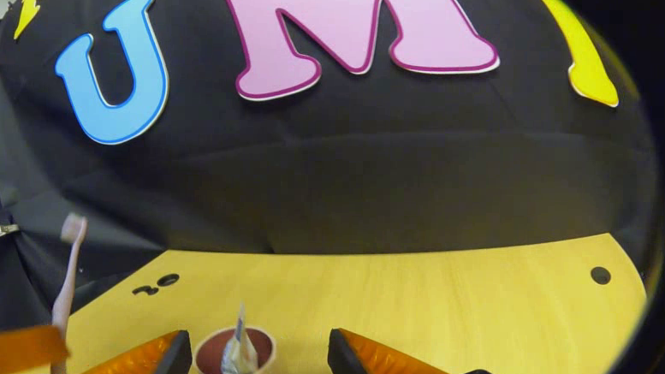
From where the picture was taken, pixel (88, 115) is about 38 cm away.
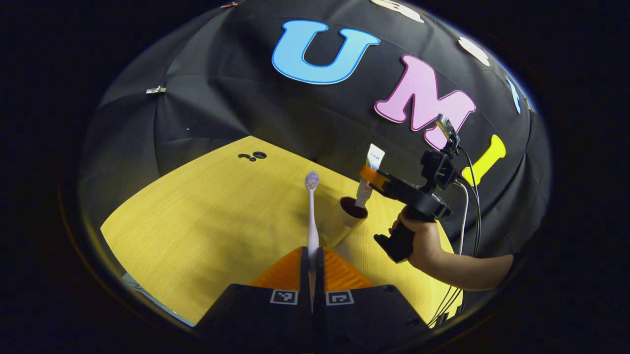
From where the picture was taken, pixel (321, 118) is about 50 cm away.
